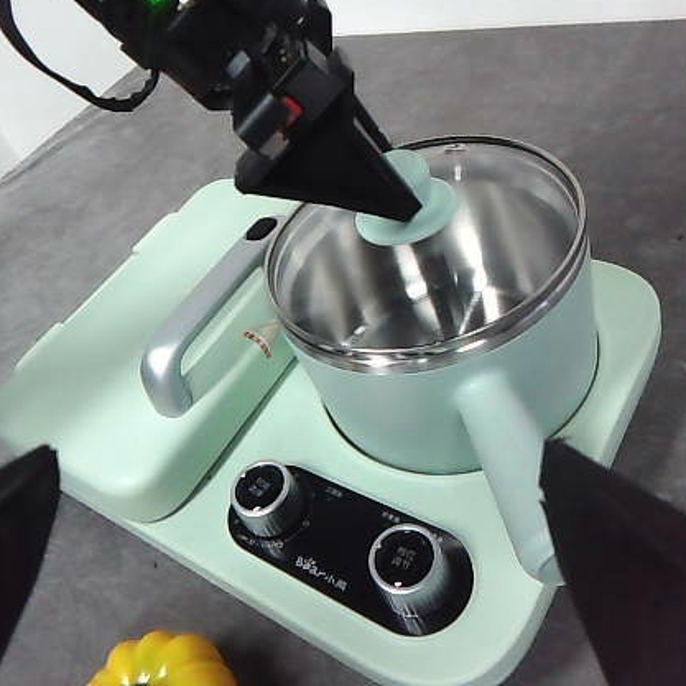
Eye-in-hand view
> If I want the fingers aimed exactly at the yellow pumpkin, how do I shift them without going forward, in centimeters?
left by 6.7; down by 22.0
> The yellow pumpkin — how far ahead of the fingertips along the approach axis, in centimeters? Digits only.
16.2
